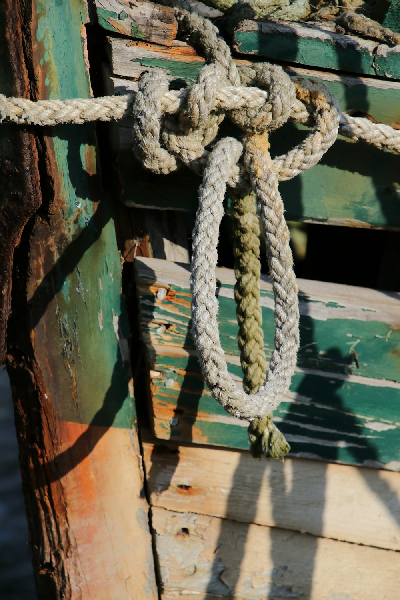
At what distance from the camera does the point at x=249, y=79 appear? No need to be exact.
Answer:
0.61m
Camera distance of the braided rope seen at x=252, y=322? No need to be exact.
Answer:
0.64m
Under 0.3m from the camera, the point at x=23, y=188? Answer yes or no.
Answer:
no
